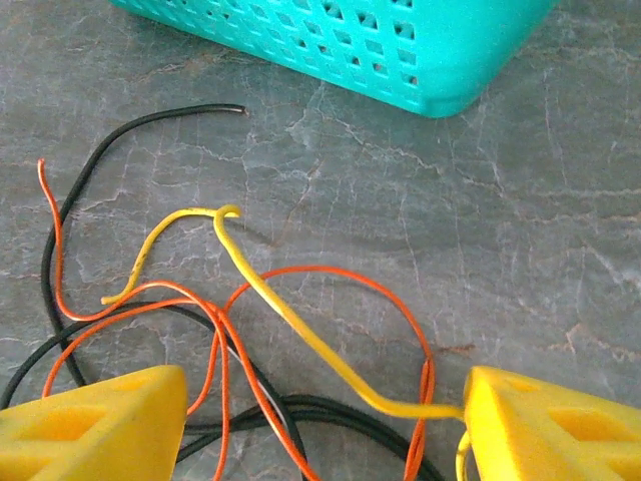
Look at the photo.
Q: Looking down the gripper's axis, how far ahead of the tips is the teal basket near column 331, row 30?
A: 6.5 centimetres
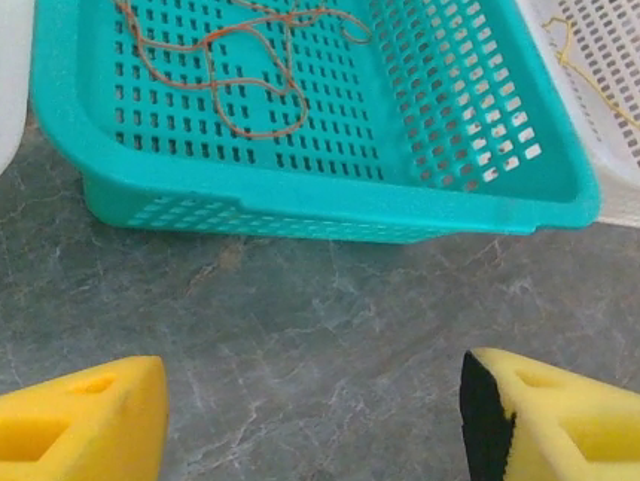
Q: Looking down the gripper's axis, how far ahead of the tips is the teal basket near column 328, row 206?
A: 10.5 centimetres
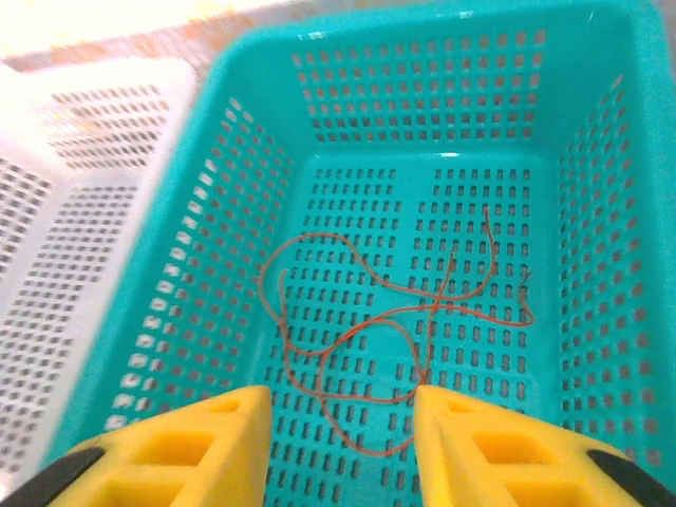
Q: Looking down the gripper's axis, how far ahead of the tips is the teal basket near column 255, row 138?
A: 24.1 centimetres
